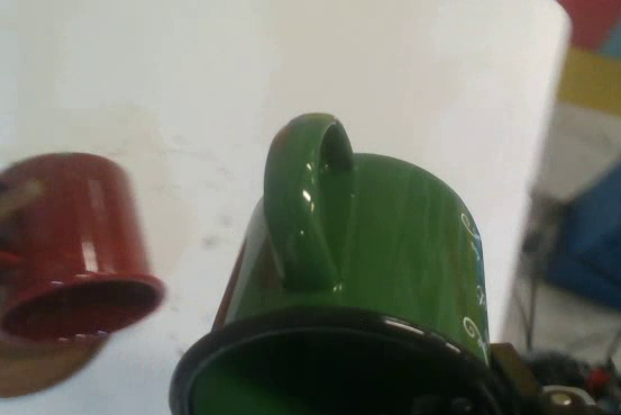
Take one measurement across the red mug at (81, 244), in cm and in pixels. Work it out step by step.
Real size ≈ 12.0 cm
Endpoints: (81, 153), (81, 337)
Apparent size = 337 − 153 = 184 px
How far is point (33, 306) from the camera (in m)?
0.437
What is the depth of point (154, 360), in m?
0.500
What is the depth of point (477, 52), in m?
0.603
